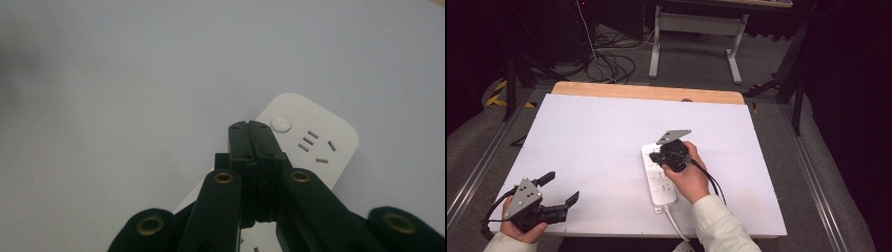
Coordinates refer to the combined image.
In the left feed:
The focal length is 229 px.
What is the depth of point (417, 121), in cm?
19.7
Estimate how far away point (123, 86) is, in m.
0.229
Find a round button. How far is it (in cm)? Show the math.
Pixel: (282, 124)
Opposite edges: (273, 116), (288, 131)
Size in the image = sqrt((288 - 273)**2 + (131 - 116)**2) = 21 px
True size ~ 1.4 cm
Depth = focal length * true size / size in the image = 229 * 1.4 / 21 = 15.3 cm
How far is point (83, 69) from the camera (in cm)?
24.2
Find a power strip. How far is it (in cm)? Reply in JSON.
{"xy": [315, 142], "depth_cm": 15.6}
